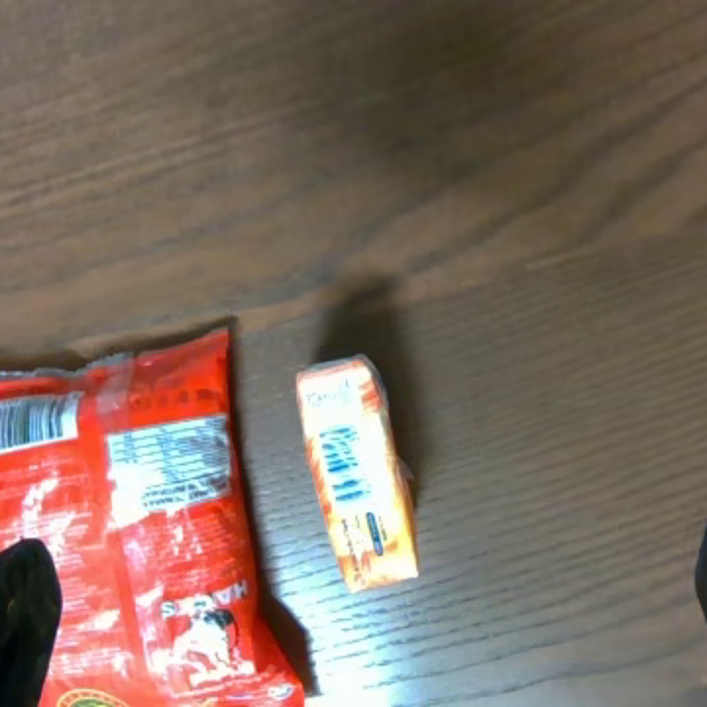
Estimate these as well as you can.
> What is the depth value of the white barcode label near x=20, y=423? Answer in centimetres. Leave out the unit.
23.5
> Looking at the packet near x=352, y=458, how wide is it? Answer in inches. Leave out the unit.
1.1
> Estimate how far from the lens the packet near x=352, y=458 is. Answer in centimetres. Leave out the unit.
20.8
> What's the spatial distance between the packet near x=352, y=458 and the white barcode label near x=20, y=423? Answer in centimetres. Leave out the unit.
12.7
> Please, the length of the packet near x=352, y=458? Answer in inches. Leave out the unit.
3.0
